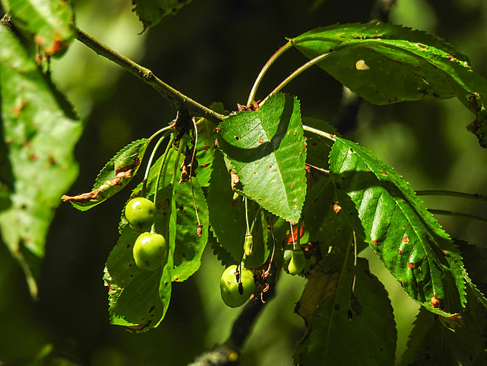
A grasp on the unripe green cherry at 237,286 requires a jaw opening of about 0.01m.
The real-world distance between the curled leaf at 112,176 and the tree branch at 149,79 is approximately 0.04m.
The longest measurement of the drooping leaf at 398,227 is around 0.06m.
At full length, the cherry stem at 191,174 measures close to 0.04m.
